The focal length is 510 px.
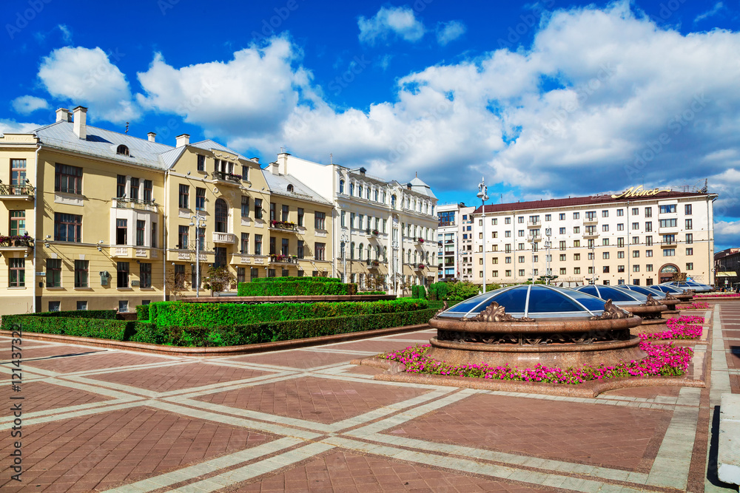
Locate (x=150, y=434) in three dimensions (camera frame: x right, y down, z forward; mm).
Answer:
(-2842, 2444, 6656)

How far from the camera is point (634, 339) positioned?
438 inches

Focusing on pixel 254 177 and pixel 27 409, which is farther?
pixel 254 177

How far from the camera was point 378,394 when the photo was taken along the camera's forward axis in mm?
9047

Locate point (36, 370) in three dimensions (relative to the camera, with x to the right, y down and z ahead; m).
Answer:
(-7.92, 2.95, 12.20)

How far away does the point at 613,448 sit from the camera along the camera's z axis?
5.82m

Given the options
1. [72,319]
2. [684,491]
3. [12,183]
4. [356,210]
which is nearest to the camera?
[684,491]

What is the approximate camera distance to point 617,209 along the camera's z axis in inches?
2980

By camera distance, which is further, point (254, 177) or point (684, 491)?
point (254, 177)

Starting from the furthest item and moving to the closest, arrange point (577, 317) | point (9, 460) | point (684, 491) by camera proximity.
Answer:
point (577, 317), point (9, 460), point (684, 491)

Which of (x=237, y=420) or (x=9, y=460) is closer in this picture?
(x=9, y=460)

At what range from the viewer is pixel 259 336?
16250 mm

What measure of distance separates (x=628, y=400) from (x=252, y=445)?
585cm

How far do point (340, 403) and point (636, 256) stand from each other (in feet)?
250

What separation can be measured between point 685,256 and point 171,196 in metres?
67.7

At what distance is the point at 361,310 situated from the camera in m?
22.8

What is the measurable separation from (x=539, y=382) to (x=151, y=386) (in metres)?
7.41

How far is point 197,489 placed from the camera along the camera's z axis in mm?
4883

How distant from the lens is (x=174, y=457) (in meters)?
5.79

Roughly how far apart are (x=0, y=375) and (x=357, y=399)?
8.62 metres

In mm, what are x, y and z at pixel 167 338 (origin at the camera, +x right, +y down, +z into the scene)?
(-6479, 2938, 16453)

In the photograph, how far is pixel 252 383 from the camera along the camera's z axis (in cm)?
1031

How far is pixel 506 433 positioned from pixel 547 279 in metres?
57.2
